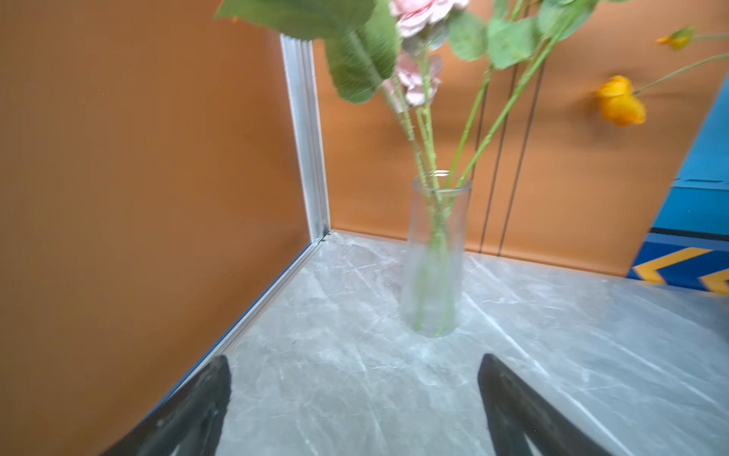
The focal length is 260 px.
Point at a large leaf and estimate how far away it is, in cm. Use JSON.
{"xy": [467, 27], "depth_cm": 24.9}
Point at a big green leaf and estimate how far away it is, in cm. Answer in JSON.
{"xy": [360, 54], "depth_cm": 19.8}
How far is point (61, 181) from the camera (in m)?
0.229
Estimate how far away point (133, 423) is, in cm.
31.0
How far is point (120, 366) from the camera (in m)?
0.291
